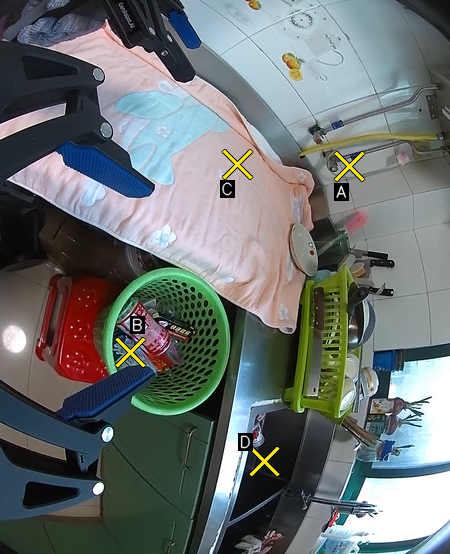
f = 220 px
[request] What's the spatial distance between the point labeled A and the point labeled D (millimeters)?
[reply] 1228 millimeters
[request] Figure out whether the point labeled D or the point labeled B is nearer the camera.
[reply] the point labeled B
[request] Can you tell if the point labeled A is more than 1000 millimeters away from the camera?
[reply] nope
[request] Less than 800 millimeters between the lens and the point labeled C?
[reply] yep
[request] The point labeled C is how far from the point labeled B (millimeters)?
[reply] 516 millimeters
